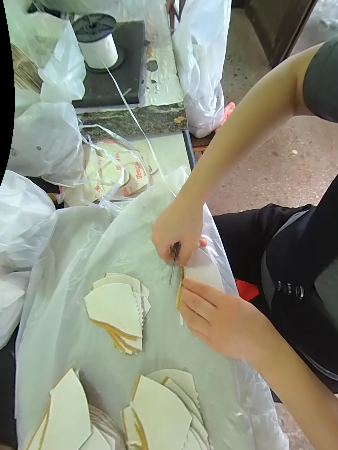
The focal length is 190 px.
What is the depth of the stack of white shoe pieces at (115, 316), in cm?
28.4
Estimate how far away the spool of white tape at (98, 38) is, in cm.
41.4
